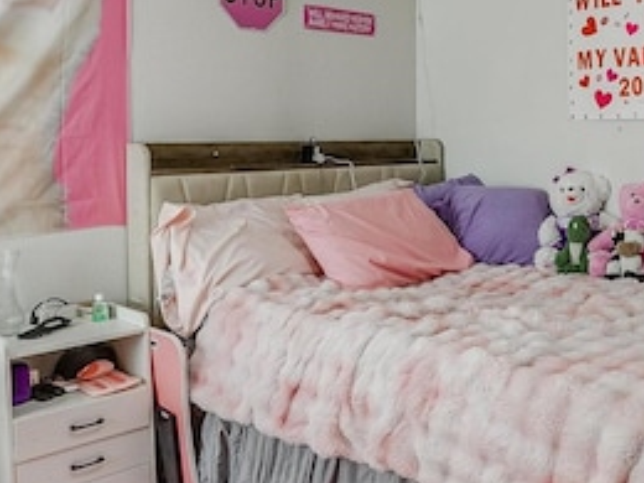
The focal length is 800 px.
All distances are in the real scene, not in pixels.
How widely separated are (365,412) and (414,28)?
222cm

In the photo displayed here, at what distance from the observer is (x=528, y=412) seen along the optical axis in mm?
1582

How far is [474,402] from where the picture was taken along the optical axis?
5.57ft

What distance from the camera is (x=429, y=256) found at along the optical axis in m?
2.81

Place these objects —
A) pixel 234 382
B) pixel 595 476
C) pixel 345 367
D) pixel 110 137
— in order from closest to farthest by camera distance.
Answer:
pixel 595 476 → pixel 345 367 → pixel 234 382 → pixel 110 137

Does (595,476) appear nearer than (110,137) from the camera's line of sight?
Yes

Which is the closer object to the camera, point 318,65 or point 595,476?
point 595,476

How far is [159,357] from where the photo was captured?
265cm

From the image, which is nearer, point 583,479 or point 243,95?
point 583,479

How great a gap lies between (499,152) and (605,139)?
0.54 m

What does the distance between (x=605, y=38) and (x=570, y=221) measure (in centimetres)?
75

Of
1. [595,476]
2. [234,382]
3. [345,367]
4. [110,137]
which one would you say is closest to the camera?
[595,476]

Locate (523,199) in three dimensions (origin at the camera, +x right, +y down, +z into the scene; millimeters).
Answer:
(782, -160, 3006)

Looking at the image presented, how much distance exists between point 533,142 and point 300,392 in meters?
1.64

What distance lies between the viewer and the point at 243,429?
2414mm

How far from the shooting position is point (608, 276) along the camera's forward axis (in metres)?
2.66

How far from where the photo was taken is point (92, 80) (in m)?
2.79

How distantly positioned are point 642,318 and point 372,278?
875mm

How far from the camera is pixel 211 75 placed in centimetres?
306

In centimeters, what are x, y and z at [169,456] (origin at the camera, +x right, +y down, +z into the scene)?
(-44, 65, 270)

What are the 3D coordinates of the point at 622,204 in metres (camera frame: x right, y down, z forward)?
(1.09, -0.13, 2.75)

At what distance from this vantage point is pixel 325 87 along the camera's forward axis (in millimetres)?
3377

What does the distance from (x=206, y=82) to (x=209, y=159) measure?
0.98ft
